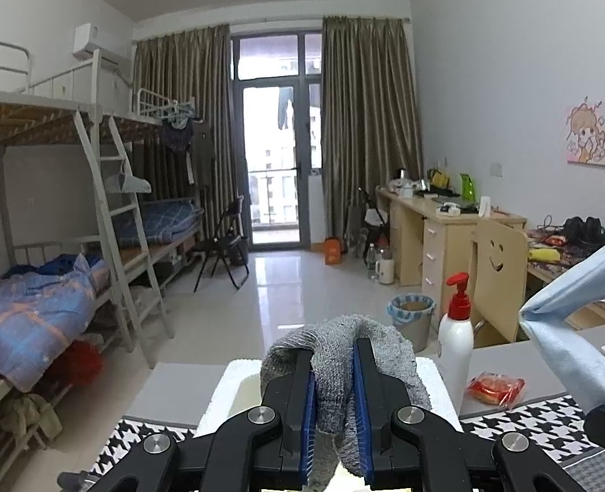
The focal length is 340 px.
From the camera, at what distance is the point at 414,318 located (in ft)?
5.58

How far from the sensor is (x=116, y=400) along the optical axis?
1463 mm

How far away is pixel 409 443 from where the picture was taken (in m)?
0.07

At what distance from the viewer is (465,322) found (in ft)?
1.14

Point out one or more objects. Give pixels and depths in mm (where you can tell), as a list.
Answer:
- open white foam box [434,382]
- mask [598,296]: 111 mm
- grey sock [340,407]: 99 mm

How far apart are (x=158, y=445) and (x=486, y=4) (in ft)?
9.17

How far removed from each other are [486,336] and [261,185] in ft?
10.27

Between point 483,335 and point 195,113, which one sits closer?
point 483,335

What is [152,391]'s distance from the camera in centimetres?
47.6

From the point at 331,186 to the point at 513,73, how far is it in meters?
2.33

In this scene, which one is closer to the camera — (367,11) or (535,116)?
(535,116)

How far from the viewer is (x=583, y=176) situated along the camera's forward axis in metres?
1.20

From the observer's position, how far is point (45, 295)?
1.16 m

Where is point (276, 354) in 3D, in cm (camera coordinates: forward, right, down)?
(12.1, -1.0, 4.0)

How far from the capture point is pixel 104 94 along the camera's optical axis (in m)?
3.00

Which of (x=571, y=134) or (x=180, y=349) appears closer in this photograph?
(x=571, y=134)

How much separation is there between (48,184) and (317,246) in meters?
2.95

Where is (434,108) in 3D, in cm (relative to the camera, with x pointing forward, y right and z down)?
(308.1, 130.8, -141.5)
